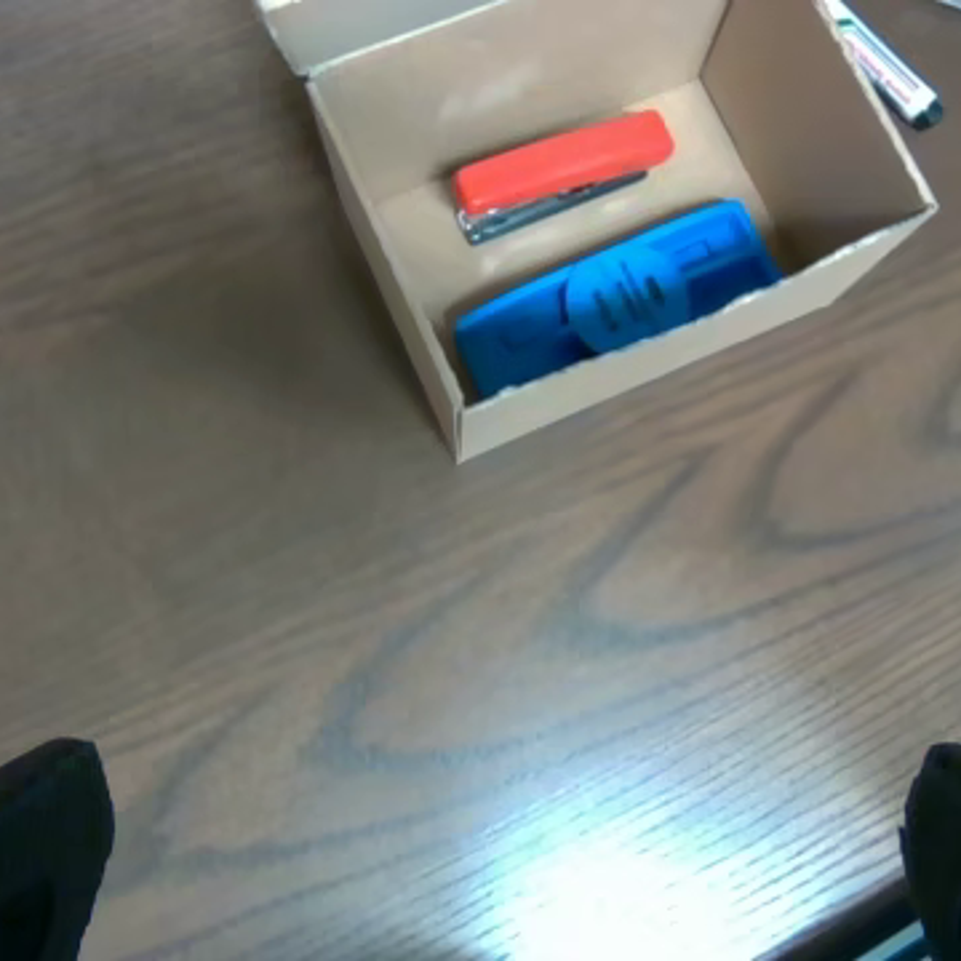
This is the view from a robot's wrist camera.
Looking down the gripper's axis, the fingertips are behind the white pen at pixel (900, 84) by 38.6 cm.
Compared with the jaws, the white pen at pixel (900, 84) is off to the right.
